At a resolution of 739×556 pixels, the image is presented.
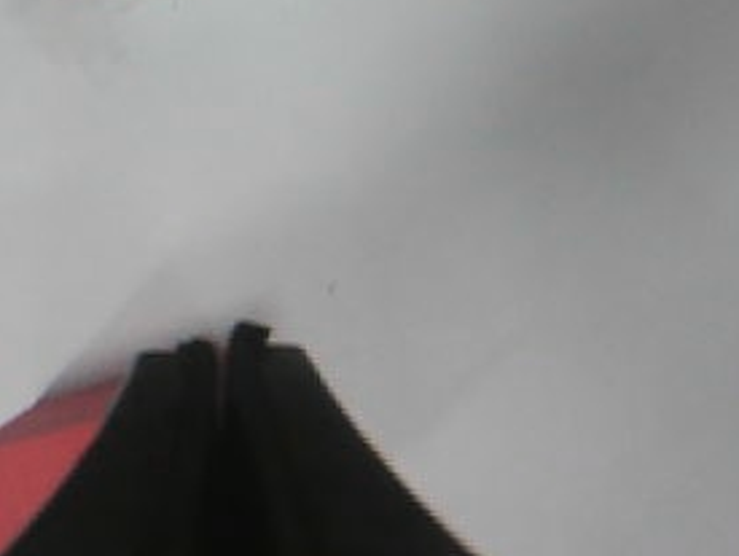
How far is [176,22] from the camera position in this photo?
1.046ft

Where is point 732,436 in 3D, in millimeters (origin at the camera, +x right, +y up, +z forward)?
(80, -34, 312)

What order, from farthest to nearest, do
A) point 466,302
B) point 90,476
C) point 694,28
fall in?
point 466,302 > point 694,28 > point 90,476

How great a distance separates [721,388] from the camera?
31.1 cm

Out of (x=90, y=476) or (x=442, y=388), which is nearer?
(x=90, y=476)

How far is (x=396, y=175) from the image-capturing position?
316mm

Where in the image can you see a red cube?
(38,476)

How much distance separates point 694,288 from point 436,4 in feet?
0.282

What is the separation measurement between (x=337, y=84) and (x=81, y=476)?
9.04 inches

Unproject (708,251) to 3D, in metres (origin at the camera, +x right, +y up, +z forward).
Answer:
(0.074, 0.007, 0.305)

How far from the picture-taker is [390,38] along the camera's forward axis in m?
0.310

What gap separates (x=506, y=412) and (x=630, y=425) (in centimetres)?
2.8

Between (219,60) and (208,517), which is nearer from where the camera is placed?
(208,517)

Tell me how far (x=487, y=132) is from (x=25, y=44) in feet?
0.393

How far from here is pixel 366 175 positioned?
317 millimetres

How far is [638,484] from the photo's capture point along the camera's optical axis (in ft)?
1.045

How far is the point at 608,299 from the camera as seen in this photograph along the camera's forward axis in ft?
1.023

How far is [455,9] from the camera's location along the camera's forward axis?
305mm
